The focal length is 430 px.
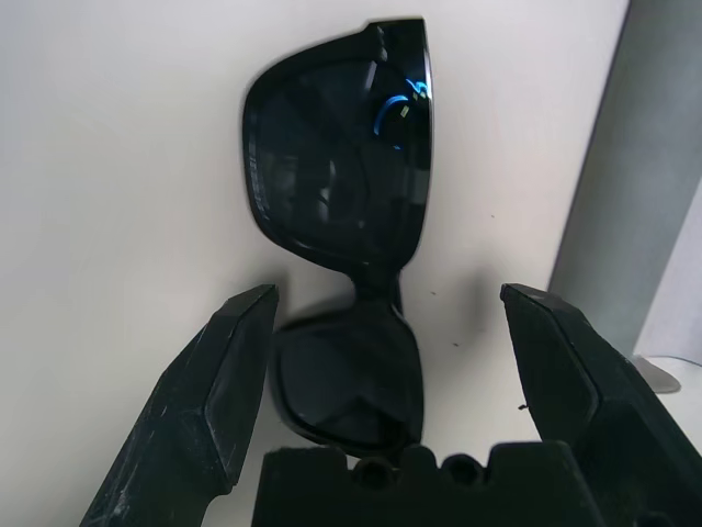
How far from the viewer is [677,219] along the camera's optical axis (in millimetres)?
132

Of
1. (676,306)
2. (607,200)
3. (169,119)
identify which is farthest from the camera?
(676,306)

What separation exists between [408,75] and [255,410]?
0.096 meters

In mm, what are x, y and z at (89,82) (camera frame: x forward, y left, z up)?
(111, 65, 46)

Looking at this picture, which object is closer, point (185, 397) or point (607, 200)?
point (185, 397)

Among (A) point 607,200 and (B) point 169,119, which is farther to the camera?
(A) point 607,200

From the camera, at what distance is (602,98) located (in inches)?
5.51

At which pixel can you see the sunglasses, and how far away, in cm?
(339, 198), 12.8 cm

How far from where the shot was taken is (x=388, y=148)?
0.403 ft

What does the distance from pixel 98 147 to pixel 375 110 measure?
0.076m

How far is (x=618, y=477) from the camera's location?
75 millimetres

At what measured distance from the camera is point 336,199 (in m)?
0.128

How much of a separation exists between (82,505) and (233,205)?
12.9 centimetres

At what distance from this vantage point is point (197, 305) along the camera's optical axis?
0.140m

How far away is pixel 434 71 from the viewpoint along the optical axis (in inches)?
4.98

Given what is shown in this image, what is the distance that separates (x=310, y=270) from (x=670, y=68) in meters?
0.121

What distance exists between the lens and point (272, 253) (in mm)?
138

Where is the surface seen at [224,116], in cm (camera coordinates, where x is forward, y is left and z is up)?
(12.0, 3.3, 4.0)
